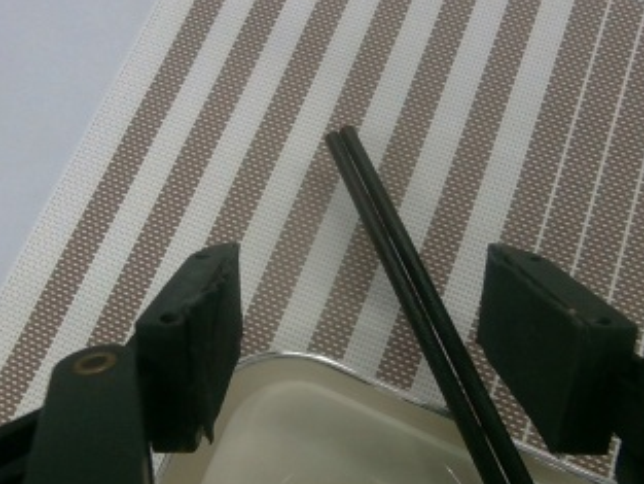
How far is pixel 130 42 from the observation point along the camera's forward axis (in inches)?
6.73

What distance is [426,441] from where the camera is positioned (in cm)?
13.2

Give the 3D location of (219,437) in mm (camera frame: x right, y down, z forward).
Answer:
(-31, 59, 134)

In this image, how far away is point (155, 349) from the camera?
67 millimetres

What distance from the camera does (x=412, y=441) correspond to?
5.21 inches

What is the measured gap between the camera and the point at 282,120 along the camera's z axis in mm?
160

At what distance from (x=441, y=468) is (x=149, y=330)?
10.3 cm

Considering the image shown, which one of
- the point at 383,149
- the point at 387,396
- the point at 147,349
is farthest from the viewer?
the point at 383,149

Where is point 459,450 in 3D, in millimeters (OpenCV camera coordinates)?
(41, 61, 131)

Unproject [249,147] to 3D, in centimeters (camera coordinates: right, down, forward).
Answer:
(-2.5, -3.4, 15.8)

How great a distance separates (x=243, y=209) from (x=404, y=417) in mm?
84

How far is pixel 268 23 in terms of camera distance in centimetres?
16.9

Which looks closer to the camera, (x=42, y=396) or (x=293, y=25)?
(x=42, y=396)

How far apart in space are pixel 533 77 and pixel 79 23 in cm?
17.4

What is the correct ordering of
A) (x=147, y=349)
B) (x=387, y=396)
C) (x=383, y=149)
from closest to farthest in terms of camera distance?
(x=147, y=349) < (x=387, y=396) < (x=383, y=149)

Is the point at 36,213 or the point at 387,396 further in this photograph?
the point at 36,213

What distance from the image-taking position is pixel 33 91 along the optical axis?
6.63 inches

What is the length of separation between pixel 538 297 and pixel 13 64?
199mm

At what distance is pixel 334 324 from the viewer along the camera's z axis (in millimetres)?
143

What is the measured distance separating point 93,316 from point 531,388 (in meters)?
0.132

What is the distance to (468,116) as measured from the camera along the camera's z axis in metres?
0.157

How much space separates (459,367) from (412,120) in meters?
0.090
